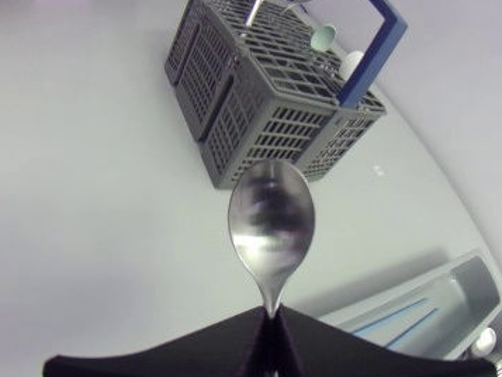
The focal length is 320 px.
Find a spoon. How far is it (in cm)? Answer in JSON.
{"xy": [270, 203], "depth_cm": 9.5}
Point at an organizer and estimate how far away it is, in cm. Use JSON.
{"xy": [270, 106], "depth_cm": 21.5}
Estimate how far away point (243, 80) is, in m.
0.231
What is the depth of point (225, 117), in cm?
26.0
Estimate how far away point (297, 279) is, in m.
0.285
